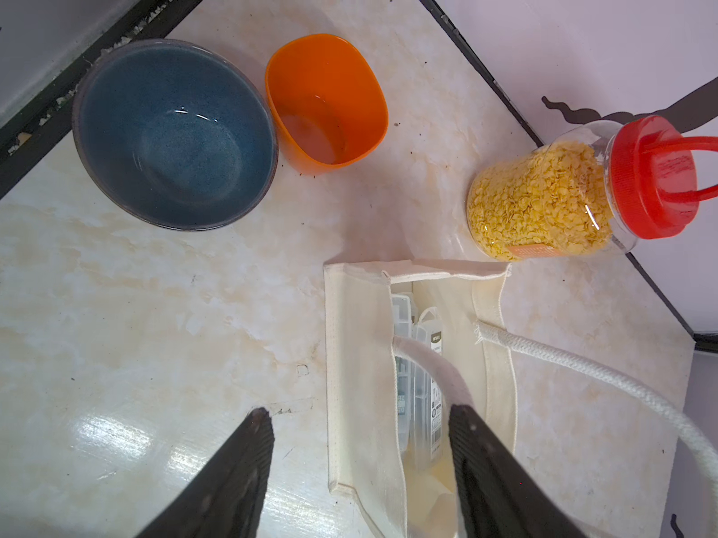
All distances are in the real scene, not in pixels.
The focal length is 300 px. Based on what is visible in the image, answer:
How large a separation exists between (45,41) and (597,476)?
2.933 ft

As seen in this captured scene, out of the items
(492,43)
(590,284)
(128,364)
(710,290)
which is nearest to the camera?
(128,364)

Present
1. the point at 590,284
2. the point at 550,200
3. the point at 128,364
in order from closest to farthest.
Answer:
the point at 128,364
the point at 550,200
the point at 590,284

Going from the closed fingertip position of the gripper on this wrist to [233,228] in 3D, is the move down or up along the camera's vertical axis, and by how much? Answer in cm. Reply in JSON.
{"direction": "up", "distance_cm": 8.6}

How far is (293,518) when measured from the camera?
320 millimetres

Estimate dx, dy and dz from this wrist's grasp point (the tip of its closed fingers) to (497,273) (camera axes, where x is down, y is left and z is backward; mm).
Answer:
(-44, -113, -149)

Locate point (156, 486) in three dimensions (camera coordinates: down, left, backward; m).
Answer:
(0.182, 0.181, -0.274)

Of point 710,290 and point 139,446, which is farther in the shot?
point 710,290

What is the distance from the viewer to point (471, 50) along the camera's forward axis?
1.530 ft

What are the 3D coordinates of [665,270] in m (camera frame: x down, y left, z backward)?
(0.002, -0.654, -0.647)

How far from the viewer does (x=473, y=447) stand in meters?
0.08

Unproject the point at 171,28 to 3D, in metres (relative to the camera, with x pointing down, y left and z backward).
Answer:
(-0.226, 0.188, -0.292)

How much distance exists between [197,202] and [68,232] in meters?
0.10

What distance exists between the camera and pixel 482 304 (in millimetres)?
268

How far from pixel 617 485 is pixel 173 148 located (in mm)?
827

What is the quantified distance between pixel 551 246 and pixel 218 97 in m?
0.39

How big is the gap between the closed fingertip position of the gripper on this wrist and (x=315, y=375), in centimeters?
25.0

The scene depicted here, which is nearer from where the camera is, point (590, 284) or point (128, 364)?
point (128, 364)

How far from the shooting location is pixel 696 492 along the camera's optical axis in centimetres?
64.1

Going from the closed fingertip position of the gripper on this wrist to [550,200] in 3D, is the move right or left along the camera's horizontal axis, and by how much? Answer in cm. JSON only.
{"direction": "right", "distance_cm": 21.1}

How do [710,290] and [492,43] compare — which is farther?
[710,290]

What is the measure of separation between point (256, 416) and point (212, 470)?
0.02 m

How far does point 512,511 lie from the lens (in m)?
0.07

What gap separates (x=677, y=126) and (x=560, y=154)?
27.9 centimetres

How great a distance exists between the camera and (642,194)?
265 millimetres

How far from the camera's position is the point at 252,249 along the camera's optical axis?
1.028 ft

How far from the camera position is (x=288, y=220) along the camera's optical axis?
329mm
